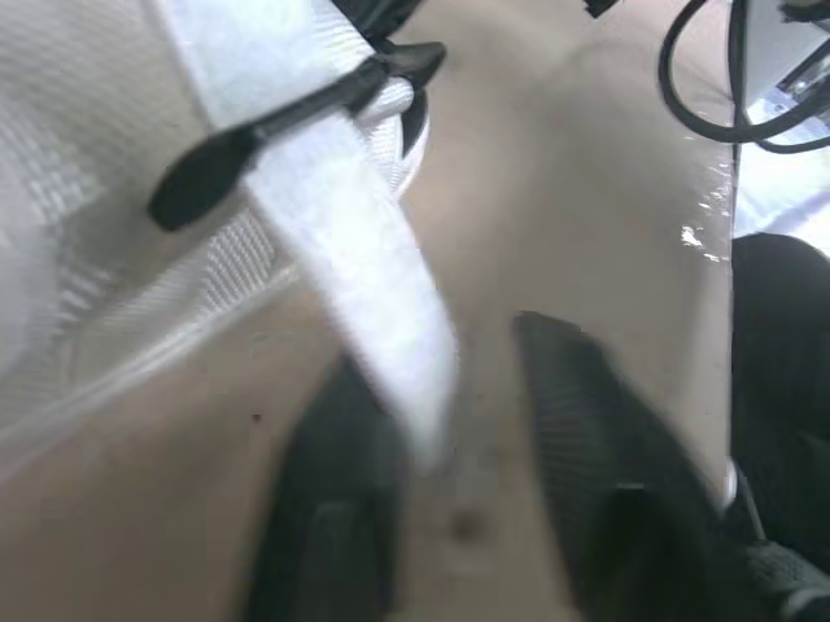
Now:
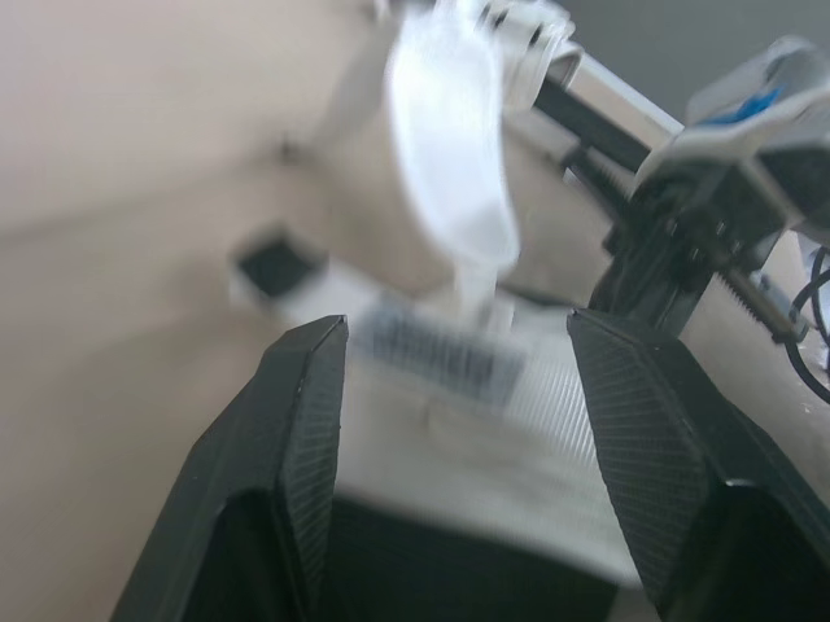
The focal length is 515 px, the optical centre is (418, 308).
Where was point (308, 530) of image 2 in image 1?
on the gripper
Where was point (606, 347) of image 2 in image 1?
on the gripper
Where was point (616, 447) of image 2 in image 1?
on the gripper
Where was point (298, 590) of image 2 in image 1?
on the gripper
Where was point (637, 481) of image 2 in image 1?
on the gripper
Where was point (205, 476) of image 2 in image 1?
on the gripper
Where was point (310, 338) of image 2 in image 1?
on the gripper
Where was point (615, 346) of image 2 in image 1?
on the gripper
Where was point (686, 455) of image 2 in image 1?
on the gripper
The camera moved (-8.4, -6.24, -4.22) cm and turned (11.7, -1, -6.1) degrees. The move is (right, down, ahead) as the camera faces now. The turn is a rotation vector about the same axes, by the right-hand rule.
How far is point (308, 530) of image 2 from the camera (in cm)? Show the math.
In image 1: it moves with the camera, so can't triangulate
Depth ≈ 6.5 cm
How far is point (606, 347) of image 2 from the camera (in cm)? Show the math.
In image 1: it moves with the camera, so can't triangulate
Depth ≈ 8.3 cm
